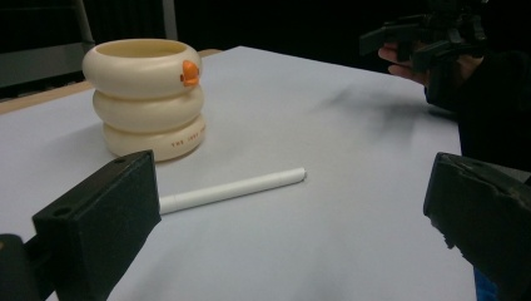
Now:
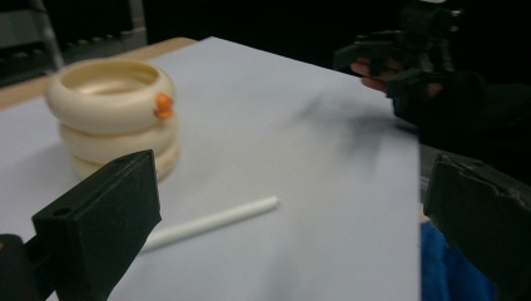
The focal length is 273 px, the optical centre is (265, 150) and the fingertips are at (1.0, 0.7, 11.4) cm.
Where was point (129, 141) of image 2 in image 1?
[158, 107]
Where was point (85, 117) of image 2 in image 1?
[117, 78]
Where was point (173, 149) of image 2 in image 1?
[199, 124]
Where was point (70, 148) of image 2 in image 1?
[103, 118]
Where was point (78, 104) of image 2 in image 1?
[111, 66]
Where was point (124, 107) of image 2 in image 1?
[153, 70]
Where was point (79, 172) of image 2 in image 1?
[110, 144]
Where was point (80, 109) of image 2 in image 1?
[113, 71]
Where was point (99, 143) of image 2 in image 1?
[130, 109]
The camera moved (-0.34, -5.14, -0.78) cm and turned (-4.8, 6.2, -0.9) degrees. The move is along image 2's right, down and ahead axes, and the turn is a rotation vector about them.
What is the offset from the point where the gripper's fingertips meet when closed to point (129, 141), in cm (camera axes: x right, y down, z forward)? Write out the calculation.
Same point in image 1: (158, 107)
Lens distortion: small
Corrected for the turn = (158, 107) rotated by (4.8, -6.2, 0.9) degrees = (121, 78)
Parallax in y = 78 − 141 = -63 px
Pixels from centre = 78 − 150 = -72 px
Depth = (focal length × move down − pixels from centre × move ahead) ÷ parallax = (273 × (-5.14) − (-72) × (-0.78)) ÷ (-63) = (-1403.22 − 56.16) ÷ (-63) = -1459.38 ÷ (-63) = 23.2 cm
Right of the camera = (x − centre x) × depth ÷ focal length = (129 − 265) × 23.2 ÷ 273 = -11.6 cm
Down from the camera = (y − centre y) × depth ÷ focal length = (141 − 150) × 23.2 ÷ 273 = -0.8 cm
Offset = (right, down, depth) − fingertips = (-11.6, -0.8, 23.2) − (1.0, 0.7, 11.4) = (-12.6, -1.5, 11.8) cm
Would the fingertips close on that exact spot? no
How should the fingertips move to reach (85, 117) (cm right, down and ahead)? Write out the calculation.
Same point in image 1: (117, 78)
Lens distortion: small
Corrected for the turn = (117, 78) rotated by (4.8, -6.2, 0.9) degrees = (73, 44)
Parallax in y = 44 − 117 = -73 px
Pixels from centre = 44 − 150 = -106 px
Depth = (focal length × move down − pixels from centre × move ahead) ÷ parallax = (273 × (-5.14) − (-106) × (-0.78)) ÷ (-73) = (-1403.22 − 82.68) ÷ (-73) = -1485.9 ÷ (-73) = 20.4 cm
Right of the camera ≈ -13.7 cm
Down from the camera ≈ -2.5 cm
Offset = (right, down, depth) − fingertips = (-13.7, -2.5, 20.4) − (1.0, 0.7, 11.4) = (-14.7, -3.2, 9.0) cm
Would the fingertips close on that exact spot? no
